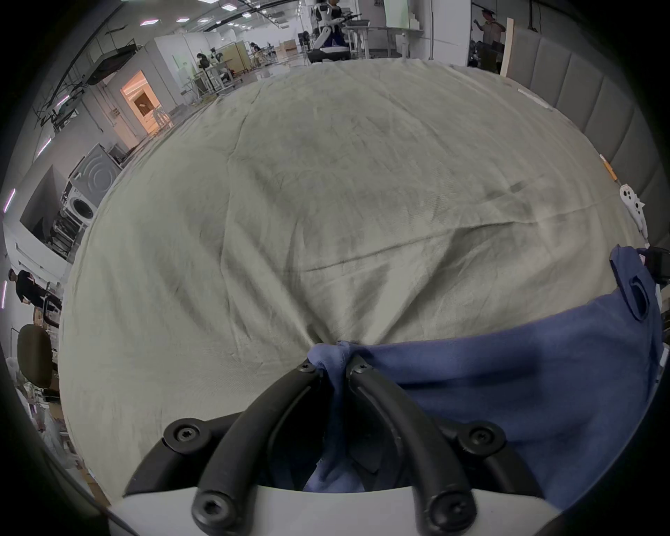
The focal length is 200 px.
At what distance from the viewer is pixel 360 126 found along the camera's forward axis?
0.174 metres

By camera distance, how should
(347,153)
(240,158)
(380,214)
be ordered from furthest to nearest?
(240,158) > (347,153) > (380,214)

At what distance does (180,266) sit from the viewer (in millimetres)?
132

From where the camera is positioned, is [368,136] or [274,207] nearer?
[274,207]

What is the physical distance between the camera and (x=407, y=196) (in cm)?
12.7

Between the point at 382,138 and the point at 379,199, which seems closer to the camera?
the point at 379,199

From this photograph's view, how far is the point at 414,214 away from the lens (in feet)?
0.402

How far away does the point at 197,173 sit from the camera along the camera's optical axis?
19.0 centimetres

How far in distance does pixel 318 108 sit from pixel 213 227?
211mm

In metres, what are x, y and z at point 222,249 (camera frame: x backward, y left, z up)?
(-0.132, 0.084, 0.014)

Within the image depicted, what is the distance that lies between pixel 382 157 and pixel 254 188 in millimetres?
111

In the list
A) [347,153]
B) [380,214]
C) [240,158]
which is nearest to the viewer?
[380,214]

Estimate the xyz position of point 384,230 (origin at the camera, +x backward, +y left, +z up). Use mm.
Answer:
(-121, -31, 24)

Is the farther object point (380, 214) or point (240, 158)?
point (240, 158)

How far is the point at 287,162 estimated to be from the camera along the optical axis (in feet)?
0.527

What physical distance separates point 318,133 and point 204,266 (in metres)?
0.169

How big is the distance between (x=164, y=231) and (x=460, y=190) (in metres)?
0.277

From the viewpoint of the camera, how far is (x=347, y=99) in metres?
0.217

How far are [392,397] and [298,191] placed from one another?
14.2 cm

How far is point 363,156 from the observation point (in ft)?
0.494

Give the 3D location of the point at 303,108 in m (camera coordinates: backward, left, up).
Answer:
(-0.221, 0.046, 0.229)

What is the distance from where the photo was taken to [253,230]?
13.3 centimetres

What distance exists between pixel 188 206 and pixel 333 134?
167mm
